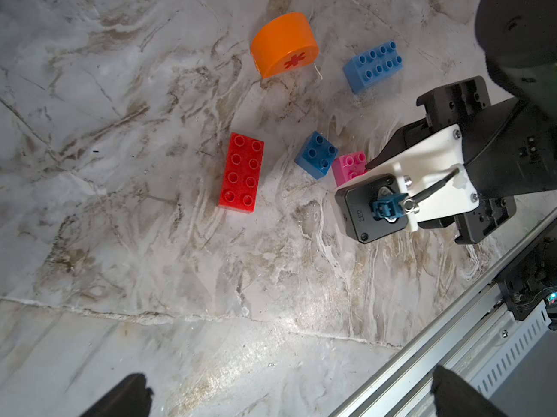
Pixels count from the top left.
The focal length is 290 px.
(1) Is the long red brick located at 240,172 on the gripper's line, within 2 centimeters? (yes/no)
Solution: No.
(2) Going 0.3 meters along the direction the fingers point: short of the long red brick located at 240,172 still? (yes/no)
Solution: No.
